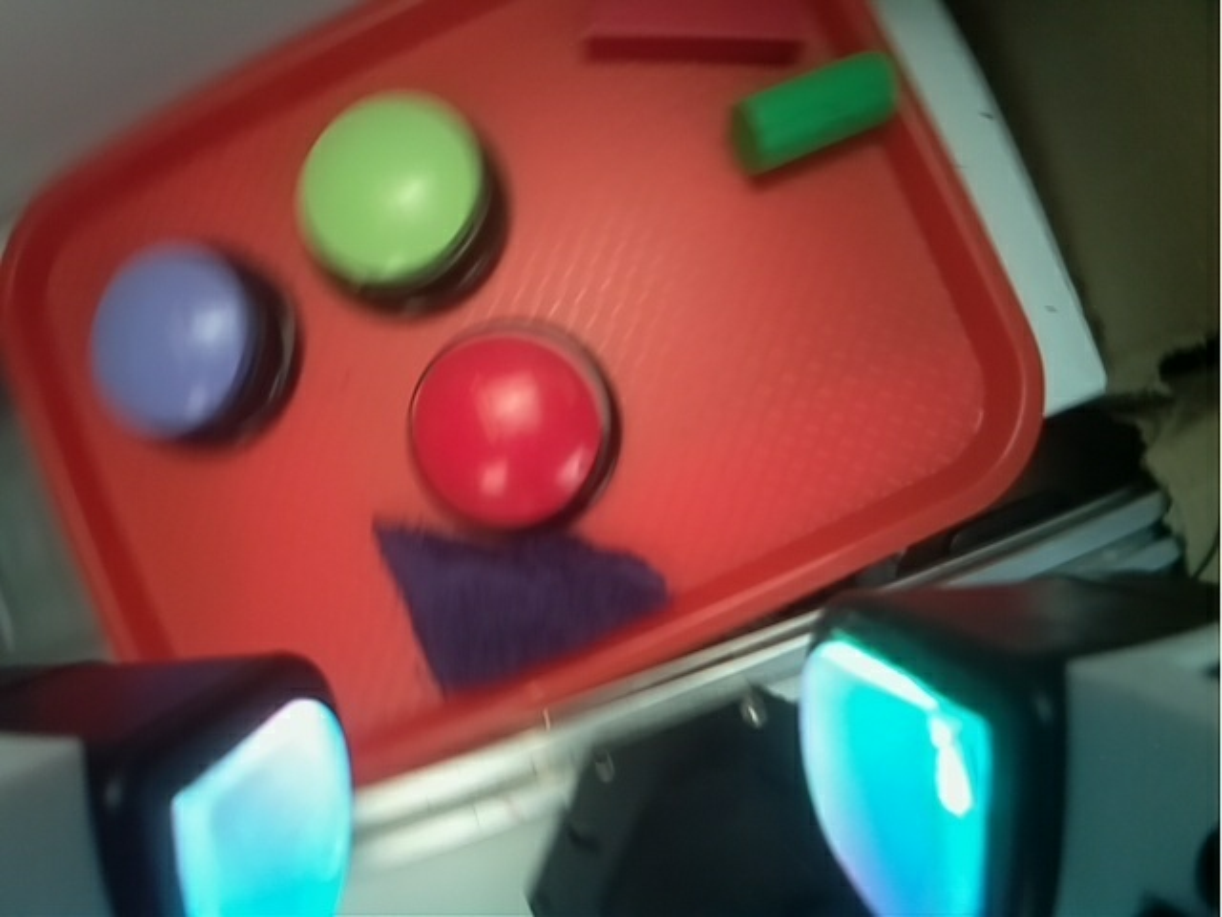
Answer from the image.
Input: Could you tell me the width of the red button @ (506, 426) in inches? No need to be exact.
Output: 3
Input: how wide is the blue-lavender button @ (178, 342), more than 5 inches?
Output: no
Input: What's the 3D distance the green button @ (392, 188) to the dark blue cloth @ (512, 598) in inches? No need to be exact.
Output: 7
